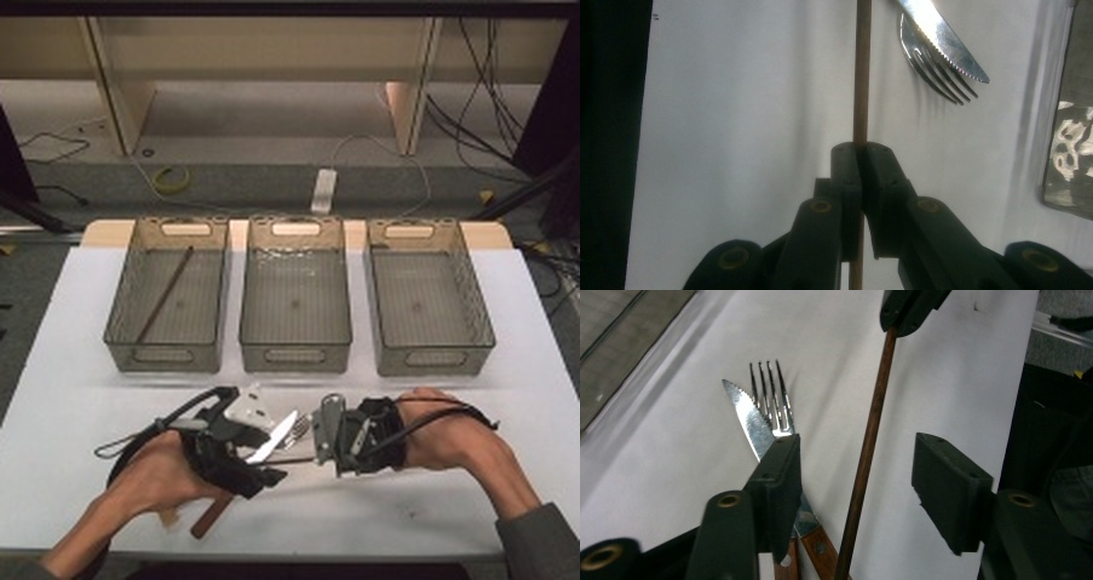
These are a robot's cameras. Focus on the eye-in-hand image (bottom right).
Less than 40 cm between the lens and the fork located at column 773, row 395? yes
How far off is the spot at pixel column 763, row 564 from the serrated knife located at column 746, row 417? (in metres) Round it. 0.08 m
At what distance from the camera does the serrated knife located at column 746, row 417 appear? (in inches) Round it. Its depth is about 6 in.
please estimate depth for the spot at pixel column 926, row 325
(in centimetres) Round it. The camera is 20 cm from the spot at pixel column 926, row 325.
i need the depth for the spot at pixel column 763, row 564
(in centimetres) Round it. Close to 14 cm.
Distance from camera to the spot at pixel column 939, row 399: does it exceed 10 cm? yes
